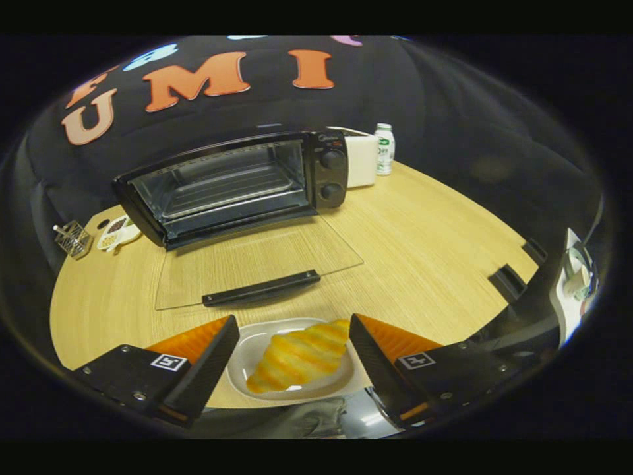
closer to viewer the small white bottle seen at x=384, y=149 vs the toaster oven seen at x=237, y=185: the toaster oven
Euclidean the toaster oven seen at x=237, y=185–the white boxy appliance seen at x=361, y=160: 11 inches
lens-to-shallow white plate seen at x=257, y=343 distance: 9 inches
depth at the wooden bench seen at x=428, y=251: 14 inches
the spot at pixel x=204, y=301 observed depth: 9 inches
